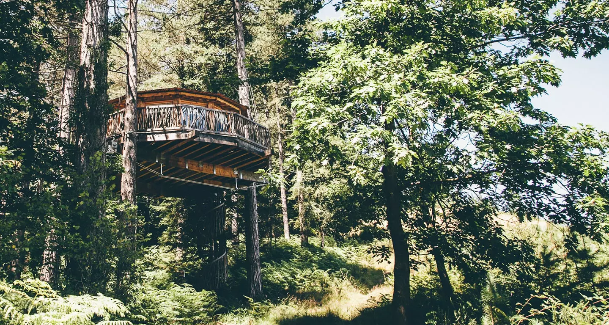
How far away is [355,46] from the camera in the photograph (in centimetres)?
992

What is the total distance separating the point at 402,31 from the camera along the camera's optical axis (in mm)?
9750

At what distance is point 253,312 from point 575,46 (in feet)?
41.9

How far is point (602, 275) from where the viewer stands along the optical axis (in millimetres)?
9570

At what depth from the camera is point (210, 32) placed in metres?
21.1

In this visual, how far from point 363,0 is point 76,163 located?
8605 millimetres

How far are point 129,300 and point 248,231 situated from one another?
7301 mm

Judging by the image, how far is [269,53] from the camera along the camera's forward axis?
25.5 m

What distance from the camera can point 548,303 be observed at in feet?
28.8

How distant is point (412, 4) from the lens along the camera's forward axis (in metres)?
9.73

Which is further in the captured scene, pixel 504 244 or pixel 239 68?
pixel 239 68

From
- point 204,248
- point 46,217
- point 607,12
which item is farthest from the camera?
point 204,248

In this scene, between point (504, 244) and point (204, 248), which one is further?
point (204, 248)

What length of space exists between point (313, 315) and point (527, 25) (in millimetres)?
11171

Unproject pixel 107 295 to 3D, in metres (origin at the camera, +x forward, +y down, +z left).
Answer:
(6.93, 2.69, 3.99)

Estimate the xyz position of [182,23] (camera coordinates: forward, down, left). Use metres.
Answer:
(23.11, -9.38, 8.21)

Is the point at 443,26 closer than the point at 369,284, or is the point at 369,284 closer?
the point at 443,26

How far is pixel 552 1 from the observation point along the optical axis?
31.9 feet

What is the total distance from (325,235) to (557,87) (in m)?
20.5

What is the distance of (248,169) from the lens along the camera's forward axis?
15414 millimetres

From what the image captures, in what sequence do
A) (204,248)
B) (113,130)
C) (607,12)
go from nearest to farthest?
(607,12) < (113,130) < (204,248)

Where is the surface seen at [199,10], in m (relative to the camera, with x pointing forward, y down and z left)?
(20.27, -8.98, 6.20)

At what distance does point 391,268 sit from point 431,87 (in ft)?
51.9
